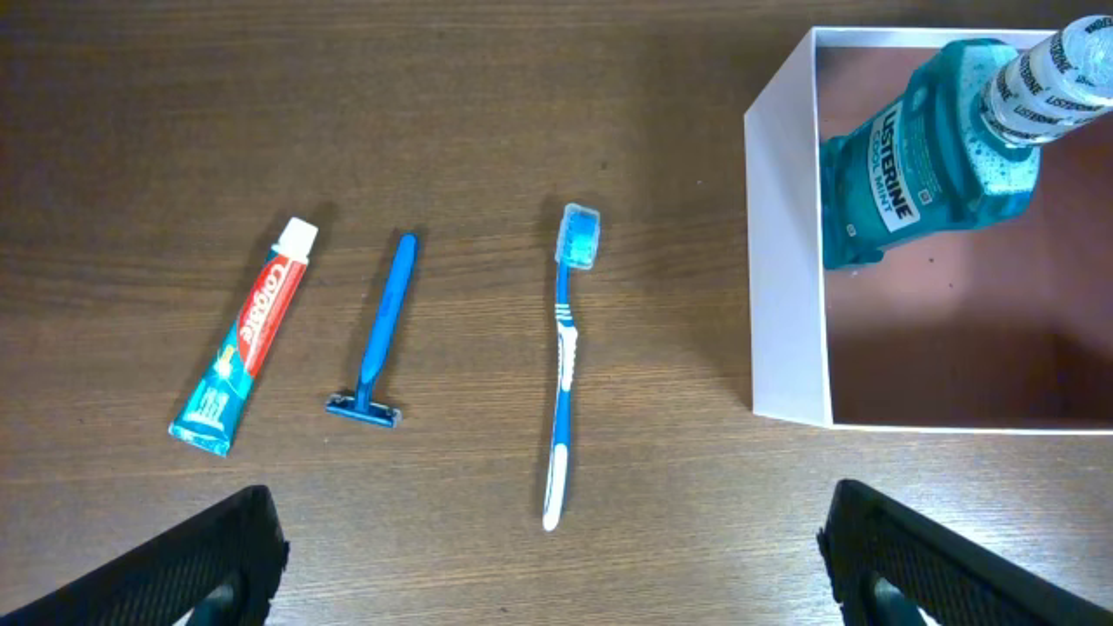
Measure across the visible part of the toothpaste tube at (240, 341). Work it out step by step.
Real size: about 14.1 cm
Edges: (197, 444), (292, 217)
Apparent size = sqrt((292 - 197)^2 + (444 - 217)^2) = 246 px
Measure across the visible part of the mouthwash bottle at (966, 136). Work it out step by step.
Real size: about 7.4 cm
Edges: (939, 50), (994, 221)
Apparent size = sqrt((994 - 939)^2 + (221 - 50)^2) = 180 px
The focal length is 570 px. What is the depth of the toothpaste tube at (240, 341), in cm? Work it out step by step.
Distance = focal length * real size / apparent size = 570 * 14.1 / 246 = 32.7 cm
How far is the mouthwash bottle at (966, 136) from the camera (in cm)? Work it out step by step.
Distance = focal length * real size / apparent size = 570 * 7.4 / 180 = 23.4 cm
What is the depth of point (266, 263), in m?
0.344
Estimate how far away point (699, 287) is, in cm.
34.6
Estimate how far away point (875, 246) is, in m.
0.290
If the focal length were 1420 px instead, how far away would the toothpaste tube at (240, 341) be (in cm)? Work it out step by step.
Distance = focal length * real size / apparent size = 1420 * 14.1 / 246 = 81.4 cm
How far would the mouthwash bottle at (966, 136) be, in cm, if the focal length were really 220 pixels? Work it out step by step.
Distance = focal length * real size / apparent size = 220 * 7.4 / 180 = 9.0 cm
